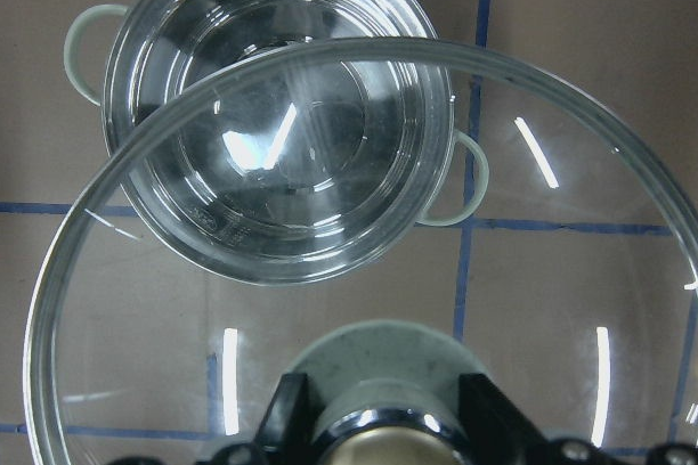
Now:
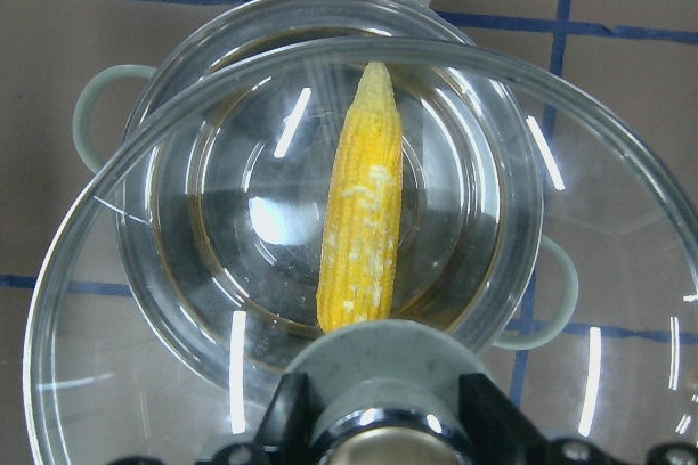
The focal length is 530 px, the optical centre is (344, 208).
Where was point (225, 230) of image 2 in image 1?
[200, 148]
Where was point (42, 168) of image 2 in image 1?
[41, 107]
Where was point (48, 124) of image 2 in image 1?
[42, 68]
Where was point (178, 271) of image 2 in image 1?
[161, 180]
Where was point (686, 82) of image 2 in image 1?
[600, 2]
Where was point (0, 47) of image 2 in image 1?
out of view
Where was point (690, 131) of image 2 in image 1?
[605, 46]
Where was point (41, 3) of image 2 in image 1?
out of view
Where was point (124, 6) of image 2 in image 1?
out of view
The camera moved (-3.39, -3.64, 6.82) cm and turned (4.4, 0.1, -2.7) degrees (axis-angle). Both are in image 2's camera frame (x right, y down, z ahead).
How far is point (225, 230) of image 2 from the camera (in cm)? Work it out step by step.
Same point in image 1: (200, 148)
Lens distortion: small
Corrected for the turn = (200, 148) rotated by (-4.4, -0.1, 2.7) degrees = (202, 182)
Disparity in y = 182 - 230 = -48 px
Pixels from centre = 182 - 208 = -26 px
Depth = (focal length * move down - pixels from centre * move ahead) / disparity = (530 * (-3.64) - (-26) * 6.82) / (-48) = (-1929.2 - (-177.32)) / (-48) = -1751.88 / (-48) = 36.5 cm
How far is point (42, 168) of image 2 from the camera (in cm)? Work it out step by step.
Same point in image 1: (41, 107)
Lens distortion: small
Corrected for the turn = (41, 107) rotated by (-4.4, -0.1, 2.7) degrees = (48, 135)
Disparity in y = 135 - 168 = -33 px
Pixels from centre = 135 - 208 = -73 px
Depth = (focal length * move down - pixels from centre * move ahead) / disparity = (530 * (-3.64) - (-73) * 6.82) / (-33) = (-1929.2 - (-497.86)) / (-33) = -1431.34 / (-33) = 43.4 cm
